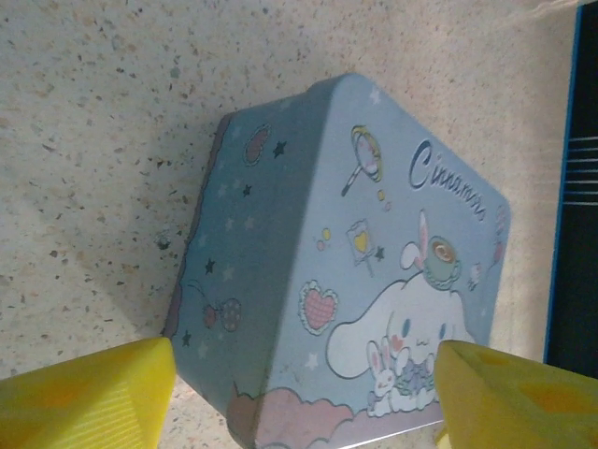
Prompt: When you look at this photo, can you tell me which of the two, the spot at pixel (389, 286) or the spot at pixel (310, 286), is positioned farther away from the camera that took it?
Response: the spot at pixel (389, 286)

Prompt: The spot at pixel (310, 286) is how far from the spot at pixel (389, 286)?
Response: ~4.3 cm

Prompt: Next: the spot at pixel (535, 157) or the spot at pixel (586, 287), which is closer to the camera?
Response: the spot at pixel (535, 157)

Prompt: Work out which of the spot at pixel (543, 349) and the spot at pixel (582, 415) is closer to the camera.
Response: the spot at pixel (582, 415)

Prompt: Quick one: depth of the spot at pixel (569, 106)?
Response: ~61.1 cm

Prompt: Not the pixel distance, the real one: how far is the spot at pixel (582, 415) from the spot at pixel (543, 349)?
Response: ~67.6 cm

